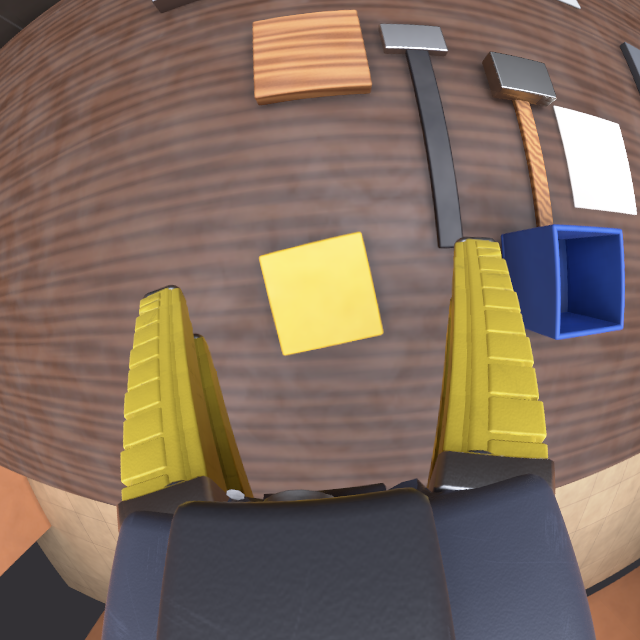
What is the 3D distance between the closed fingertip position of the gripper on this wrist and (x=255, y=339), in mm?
111

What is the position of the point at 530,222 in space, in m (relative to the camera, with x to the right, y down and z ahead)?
(0.172, -0.080, 0.214)

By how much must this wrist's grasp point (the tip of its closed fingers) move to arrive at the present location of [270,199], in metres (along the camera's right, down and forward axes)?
(-0.037, -0.080, 0.079)

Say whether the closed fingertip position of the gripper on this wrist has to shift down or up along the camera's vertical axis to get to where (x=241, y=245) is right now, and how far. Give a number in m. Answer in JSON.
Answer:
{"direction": "up", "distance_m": 0.046}

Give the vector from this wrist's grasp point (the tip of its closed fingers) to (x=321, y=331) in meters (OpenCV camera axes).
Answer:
(0.001, 0.019, 0.084)

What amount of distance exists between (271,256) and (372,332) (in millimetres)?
91

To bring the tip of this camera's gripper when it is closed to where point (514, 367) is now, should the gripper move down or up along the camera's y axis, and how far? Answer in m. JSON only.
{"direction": "down", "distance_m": 0.022}

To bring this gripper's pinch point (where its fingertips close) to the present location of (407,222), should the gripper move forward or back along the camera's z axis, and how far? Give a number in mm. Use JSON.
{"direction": "forward", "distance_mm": 76}

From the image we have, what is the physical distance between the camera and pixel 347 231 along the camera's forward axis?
0.23 metres

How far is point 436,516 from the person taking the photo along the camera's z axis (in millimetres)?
44

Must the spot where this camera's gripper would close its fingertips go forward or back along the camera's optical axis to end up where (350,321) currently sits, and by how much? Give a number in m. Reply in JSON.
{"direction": "forward", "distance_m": 0.081}

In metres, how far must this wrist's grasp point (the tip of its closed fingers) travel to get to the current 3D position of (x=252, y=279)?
0.10

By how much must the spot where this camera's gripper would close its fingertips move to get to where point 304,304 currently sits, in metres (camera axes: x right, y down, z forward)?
(-0.011, -0.001, 0.082)

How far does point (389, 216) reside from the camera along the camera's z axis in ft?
0.73

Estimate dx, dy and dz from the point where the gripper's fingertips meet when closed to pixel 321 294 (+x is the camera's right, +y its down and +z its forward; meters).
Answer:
(0.001, -0.008, 0.080)

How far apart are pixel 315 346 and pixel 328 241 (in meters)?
0.08

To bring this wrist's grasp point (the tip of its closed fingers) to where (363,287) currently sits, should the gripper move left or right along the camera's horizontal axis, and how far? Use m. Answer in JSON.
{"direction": "right", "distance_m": 0.031}

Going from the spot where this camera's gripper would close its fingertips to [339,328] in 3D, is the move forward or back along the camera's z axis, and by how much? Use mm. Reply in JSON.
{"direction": "forward", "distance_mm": 83}

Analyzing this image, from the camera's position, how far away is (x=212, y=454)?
7.5 cm

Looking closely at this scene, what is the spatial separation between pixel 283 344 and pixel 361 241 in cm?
9.3
